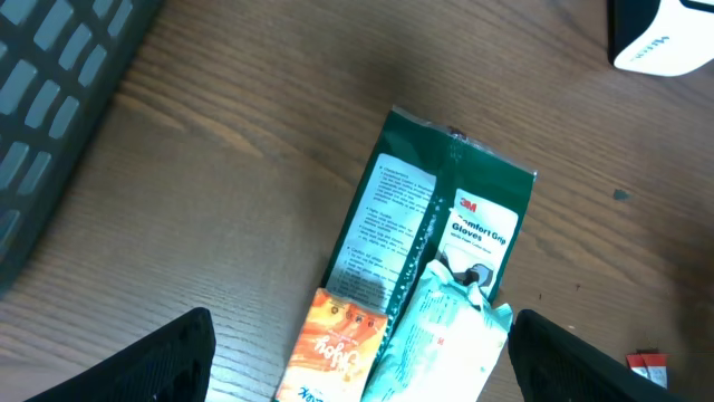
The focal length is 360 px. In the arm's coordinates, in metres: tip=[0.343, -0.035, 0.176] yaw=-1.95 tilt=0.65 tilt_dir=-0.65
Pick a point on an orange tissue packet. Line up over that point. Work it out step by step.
Orange tissue packet: pixel (336, 350)
Spot straight below the gripper: (310, 285)
Offset right in the picture ≈ 0.015 m
Offset up in the picture ≈ -0.038 m
Picture right, in the arm's axes = (cos(yaw), sin(yaw)) = (cos(-1.95), sin(-1.95)) = (-0.370, -0.929)
Picture up, in the arm's axes = (-sin(yaw), cos(yaw)) = (0.929, -0.370)
Move = offset right × picture right + offset up × picture up = 0.015 × (-0.370, -0.929) + (-0.038) × (0.929, -0.370) = (-0.041, 0.000) m
Goal = tip + move = (0.343, -0.035) + (-0.041, 0.000) = (0.302, -0.035) m
Length of the move = √((-0.041)² + 0.000²) = 0.041 m
Already lined up (within 0.02 m)? 0.041 ≥ 0.02, so no
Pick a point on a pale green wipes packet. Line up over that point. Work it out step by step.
Pale green wipes packet: pixel (435, 367)
Spot straight below the gripper: (310, 285)
Offset right in the picture ≈ 0.085 m
Offset up in the picture ≈ -0.053 m
Picture right, in the arm's axes = (cos(yaw), sin(yaw)) = (cos(-1.95), sin(-1.95)) = (-0.370, -0.929)
Picture up, in the arm's axes = (-sin(yaw), cos(yaw)) = (0.929, -0.370)
Move = offset right × picture right + offset up × picture up = 0.085 × (-0.370, -0.929) + (-0.053) × (0.929, -0.370) = (-0.081, -0.059) m
Goal = tip + move = (0.343, -0.035) + (-0.081, -0.059) = (0.262, -0.094) m
Length of the move = √((-0.081)² + (-0.059)²) = 0.100 m
Already lined up (within 0.02 m)? 0.100 ≥ 0.02, so no
